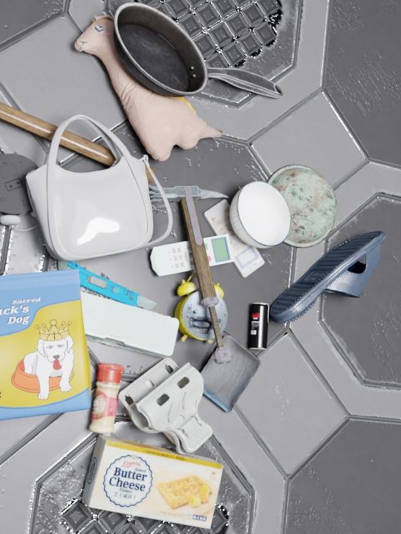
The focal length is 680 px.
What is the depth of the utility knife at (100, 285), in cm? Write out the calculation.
Opposite edges: (57, 262), (152, 309)
True size parallel to the image plane ≈ 17.4 cm
Size in pixels = √((152 - 57)² + (309 - 262)²) = 106 px
Distance = focal length · true size / size in pixels = 680 · 17.4 / 106 = 111.6 cm
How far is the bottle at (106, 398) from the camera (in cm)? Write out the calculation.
Opposite edges: (111, 363), (101, 434)
True size parallel to the image plane ≈ 11.3 cm
Size in pixels = √((111 - 101)² + (434 - 363)²) = 72 px
Distance = focal length · true size / size in pixels = 680 · 11.3 / 72 = 106.7 cm
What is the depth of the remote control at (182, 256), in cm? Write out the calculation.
Opposite edges: (150, 263), (233, 247)
True size parallel to the image plane ≈ 14.4 cm
Size in pixels = √((233 - 150)² + (263 - 247)²) = 85 px
Distance = focal length · true size / size in pixels = 680 · 14.4 / 85 = 115.2 cm
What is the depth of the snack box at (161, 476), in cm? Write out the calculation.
Opposite edges: (87, 469), (217, 498)
True size parallel to the image plane ≈ 21.2 cm
Size in pixels = √((217 - 87)² + (498 - 469)²) = 133 px
Distance = focal length · true size / size in pixels = 680 · 21.2 / 133 = 108.4 cm
